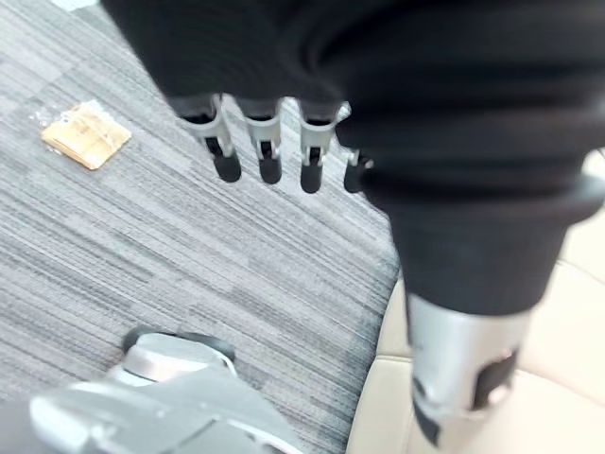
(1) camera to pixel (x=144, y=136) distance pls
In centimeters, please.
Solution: approximately 55.9 centimeters
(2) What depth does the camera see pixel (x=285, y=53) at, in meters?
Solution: approximately 0.064 meters
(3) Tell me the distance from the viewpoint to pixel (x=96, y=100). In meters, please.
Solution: approximately 0.542 meters
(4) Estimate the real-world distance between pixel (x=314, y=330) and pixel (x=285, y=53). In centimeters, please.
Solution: approximately 57.7 centimeters
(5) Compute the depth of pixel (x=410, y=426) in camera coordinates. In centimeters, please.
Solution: approximately 40.2 centimeters
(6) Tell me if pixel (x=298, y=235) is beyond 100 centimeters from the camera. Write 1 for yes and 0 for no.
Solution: 0
